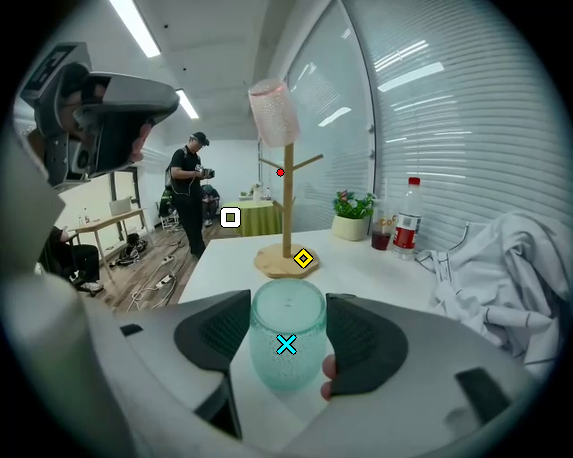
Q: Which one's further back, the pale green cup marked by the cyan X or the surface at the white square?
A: The surface at the white square
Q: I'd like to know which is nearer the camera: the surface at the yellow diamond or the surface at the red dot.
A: The surface at the yellow diamond
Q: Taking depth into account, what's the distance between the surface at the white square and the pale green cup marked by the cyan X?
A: About 166.9 centimetres
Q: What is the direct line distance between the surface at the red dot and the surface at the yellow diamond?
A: About 154.8 centimetres
